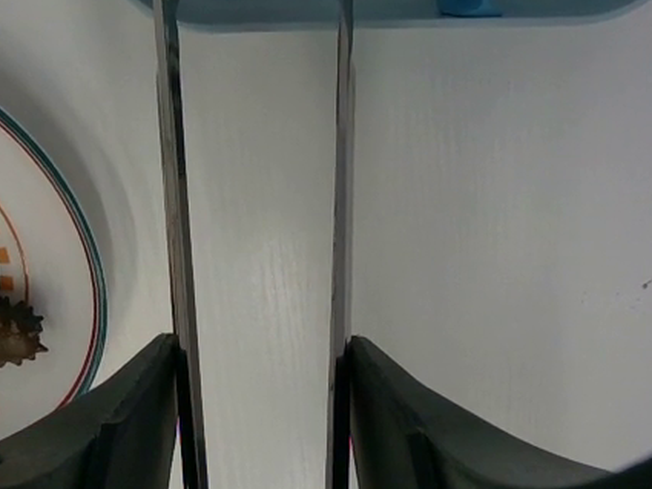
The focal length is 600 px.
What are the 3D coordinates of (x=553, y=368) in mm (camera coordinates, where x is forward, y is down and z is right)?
(296, 60, 108)

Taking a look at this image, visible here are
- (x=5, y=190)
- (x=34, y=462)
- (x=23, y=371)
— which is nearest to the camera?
(x=34, y=462)

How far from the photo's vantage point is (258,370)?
282mm

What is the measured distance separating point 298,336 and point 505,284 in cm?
9.6

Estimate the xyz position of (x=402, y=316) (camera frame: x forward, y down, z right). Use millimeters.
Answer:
(278, 33, 34)

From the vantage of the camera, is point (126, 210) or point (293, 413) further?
point (293, 413)

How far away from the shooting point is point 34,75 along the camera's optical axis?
0.736ft

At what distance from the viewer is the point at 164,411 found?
0.121 m

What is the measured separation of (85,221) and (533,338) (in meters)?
0.207

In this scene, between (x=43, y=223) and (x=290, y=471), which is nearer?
(x=43, y=223)

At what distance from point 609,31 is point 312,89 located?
11.4 centimetres

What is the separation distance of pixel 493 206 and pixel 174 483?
0.209 meters

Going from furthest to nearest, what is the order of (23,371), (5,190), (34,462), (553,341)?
(553,341), (23,371), (5,190), (34,462)

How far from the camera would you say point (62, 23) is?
0.717ft

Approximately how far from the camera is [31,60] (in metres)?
0.222

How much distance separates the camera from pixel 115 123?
23.4 cm

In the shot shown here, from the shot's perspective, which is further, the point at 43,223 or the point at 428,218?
the point at 428,218

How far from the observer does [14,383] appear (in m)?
0.260

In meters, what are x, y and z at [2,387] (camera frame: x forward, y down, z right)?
(0.262, 0.066, -0.150)

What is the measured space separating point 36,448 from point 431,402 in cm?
6.2

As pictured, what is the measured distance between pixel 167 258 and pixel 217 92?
0.074 meters

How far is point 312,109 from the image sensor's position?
0.240 meters

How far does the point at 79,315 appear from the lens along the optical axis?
0.244 metres
